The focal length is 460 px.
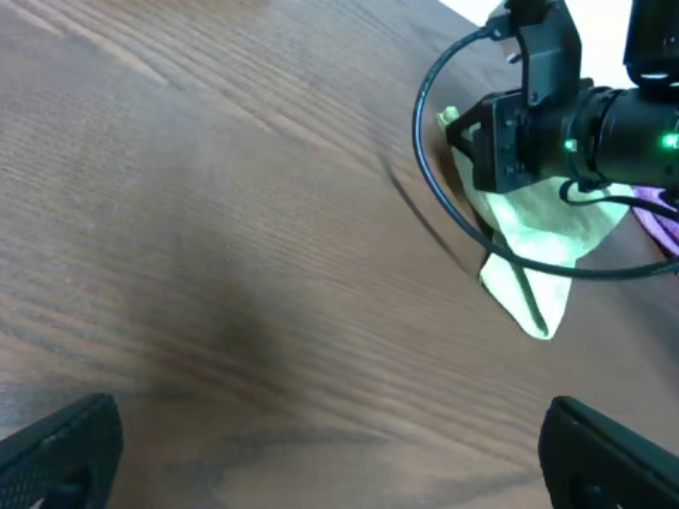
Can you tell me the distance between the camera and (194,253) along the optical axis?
23.7cm

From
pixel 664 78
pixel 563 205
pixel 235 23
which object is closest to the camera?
pixel 664 78

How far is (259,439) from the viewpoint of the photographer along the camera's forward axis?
0.687 feet

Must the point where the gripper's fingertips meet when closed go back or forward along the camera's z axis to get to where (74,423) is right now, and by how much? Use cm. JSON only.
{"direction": "back", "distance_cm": 1.7}

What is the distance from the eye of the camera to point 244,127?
0.974 ft

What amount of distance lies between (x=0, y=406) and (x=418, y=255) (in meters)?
0.246

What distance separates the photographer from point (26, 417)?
170 mm

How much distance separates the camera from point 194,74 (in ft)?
0.980

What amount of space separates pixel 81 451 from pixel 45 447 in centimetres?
1.1

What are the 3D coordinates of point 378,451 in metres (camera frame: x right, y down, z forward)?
(0.020, 0.101, 0.236)

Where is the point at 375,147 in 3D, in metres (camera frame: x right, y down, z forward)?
(0.028, -0.083, 0.357)

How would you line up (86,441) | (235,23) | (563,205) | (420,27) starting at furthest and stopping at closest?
(420,27) → (563,205) → (235,23) → (86,441)

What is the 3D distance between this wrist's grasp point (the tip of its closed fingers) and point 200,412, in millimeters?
127

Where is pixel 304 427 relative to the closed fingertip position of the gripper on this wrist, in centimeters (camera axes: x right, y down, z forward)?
(-1.3, 5.0, 12.8)

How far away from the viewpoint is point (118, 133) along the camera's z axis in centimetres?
24.8

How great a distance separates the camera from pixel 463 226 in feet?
1.157

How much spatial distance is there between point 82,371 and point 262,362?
0.080m

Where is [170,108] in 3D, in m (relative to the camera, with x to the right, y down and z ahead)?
(-0.103, -0.089, 0.275)

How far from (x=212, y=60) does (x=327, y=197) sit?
12.5 centimetres

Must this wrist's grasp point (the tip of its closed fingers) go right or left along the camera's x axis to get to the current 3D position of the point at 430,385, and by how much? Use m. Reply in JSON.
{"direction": "right", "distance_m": 0.058}

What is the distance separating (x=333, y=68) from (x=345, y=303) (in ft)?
0.700

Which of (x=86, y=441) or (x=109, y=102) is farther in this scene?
(x=109, y=102)

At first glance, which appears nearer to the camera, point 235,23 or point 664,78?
point 664,78

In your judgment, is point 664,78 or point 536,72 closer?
point 664,78

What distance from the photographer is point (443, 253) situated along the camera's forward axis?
0.337m

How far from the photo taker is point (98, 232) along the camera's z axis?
0.712 feet

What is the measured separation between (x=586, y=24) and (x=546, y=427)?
678 millimetres
